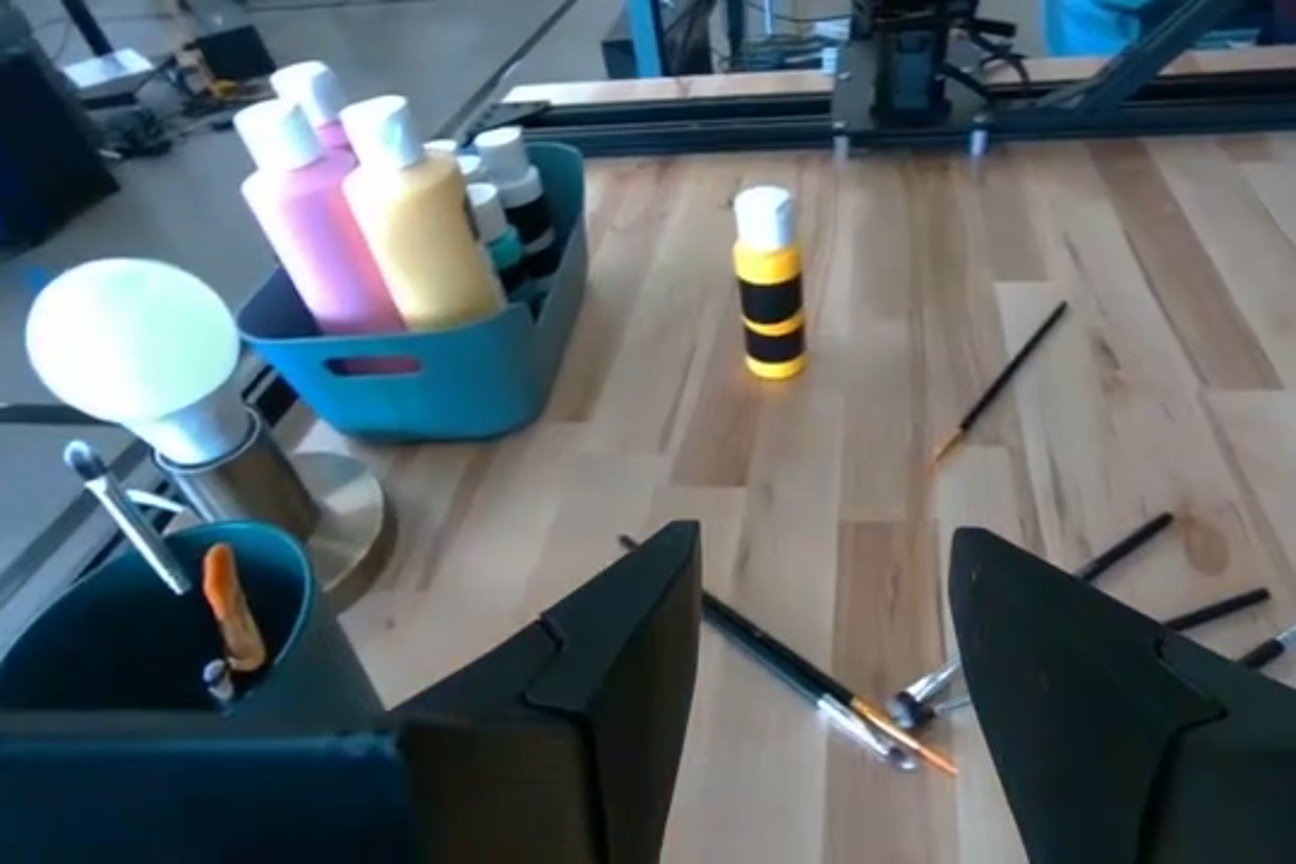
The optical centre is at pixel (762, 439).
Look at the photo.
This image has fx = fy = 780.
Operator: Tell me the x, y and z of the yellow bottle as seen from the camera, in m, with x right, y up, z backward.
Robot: (-0.150, 0.104, -0.328)
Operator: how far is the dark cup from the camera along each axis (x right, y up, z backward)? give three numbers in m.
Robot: (-0.190, -0.063, -0.226)
